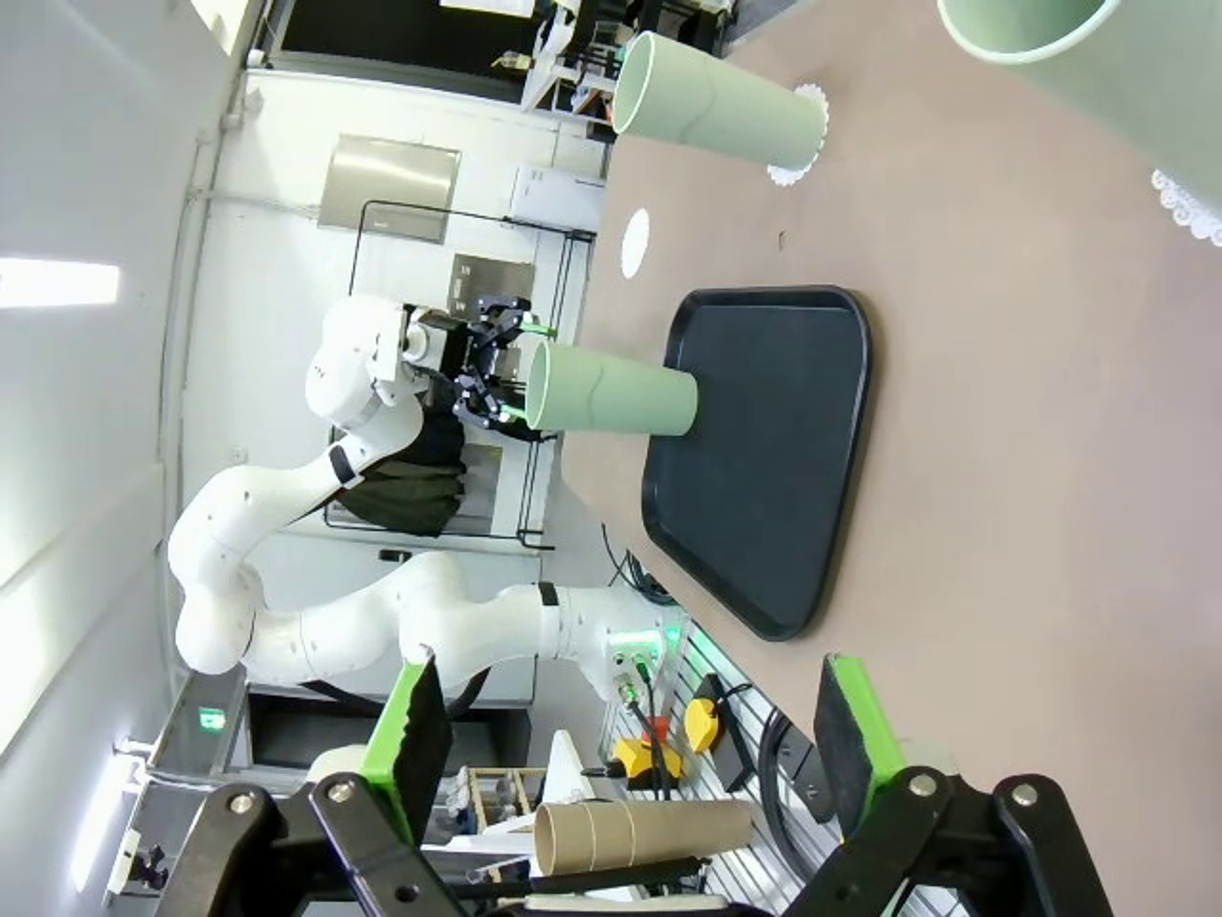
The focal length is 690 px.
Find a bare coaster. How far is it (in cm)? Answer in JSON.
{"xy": [636, 237], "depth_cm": 89.7}
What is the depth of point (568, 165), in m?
4.089
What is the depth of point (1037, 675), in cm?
28.8
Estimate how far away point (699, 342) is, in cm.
68.9
